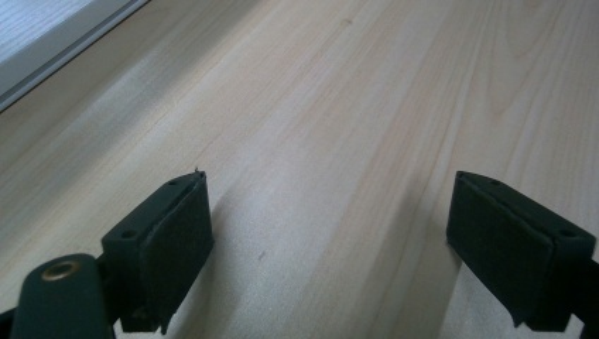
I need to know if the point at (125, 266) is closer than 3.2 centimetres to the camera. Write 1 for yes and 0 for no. 0
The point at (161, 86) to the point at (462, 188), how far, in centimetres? Approximately 17.7 centimetres.
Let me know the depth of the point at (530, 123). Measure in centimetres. Maybe 16.8 centimetres.
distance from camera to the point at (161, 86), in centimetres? Its depth is about 19.1 centimetres.
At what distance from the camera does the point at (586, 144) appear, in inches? I'd say 6.3 inches.
